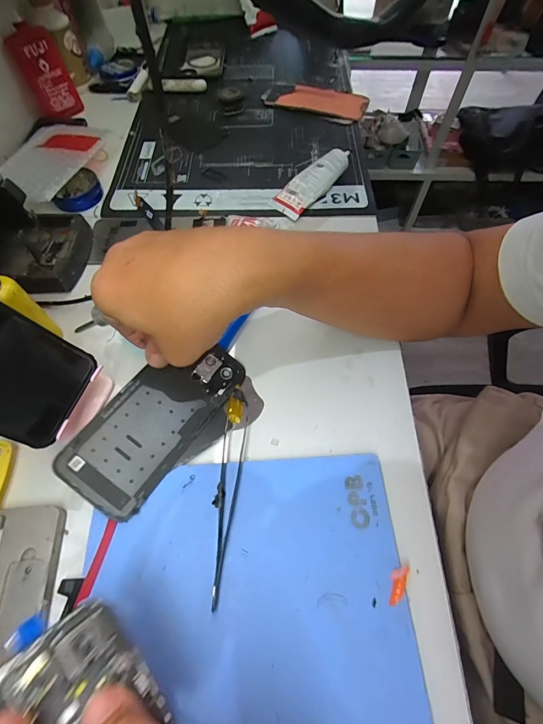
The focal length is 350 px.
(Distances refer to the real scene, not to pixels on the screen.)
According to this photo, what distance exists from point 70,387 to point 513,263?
0.355 meters

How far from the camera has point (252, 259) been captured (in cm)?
20.4

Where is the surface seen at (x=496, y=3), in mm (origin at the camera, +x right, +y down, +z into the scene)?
(550, -880, 841)

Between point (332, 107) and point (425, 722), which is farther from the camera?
point (332, 107)

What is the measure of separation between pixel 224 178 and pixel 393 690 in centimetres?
52.3

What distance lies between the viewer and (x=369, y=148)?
117.5cm

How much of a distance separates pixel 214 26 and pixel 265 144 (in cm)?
37.0

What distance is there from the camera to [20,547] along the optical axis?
0.250m

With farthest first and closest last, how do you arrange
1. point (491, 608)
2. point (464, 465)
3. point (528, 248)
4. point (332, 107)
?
1. point (332, 107)
2. point (464, 465)
3. point (491, 608)
4. point (528, 248)

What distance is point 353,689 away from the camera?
22.1 centimetres

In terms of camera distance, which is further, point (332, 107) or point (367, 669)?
point (332, 107)

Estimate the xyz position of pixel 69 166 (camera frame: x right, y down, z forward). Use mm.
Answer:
(-239, -232, 408)

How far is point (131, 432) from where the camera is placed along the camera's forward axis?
28.1 centimetres

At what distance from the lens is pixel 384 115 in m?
1.154

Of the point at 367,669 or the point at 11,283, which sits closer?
the point at 367,669

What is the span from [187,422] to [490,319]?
0.959ft

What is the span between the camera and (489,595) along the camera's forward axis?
1.102 feet

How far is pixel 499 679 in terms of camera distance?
339 mm

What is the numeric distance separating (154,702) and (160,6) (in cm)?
104.8

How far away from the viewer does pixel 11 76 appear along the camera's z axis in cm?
46.8

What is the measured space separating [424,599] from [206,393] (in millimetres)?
222

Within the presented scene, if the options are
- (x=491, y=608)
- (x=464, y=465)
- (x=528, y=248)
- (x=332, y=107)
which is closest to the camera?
(x=528, y=248)

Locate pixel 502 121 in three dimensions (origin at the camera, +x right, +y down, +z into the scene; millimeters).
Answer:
(767, -800, 1151)
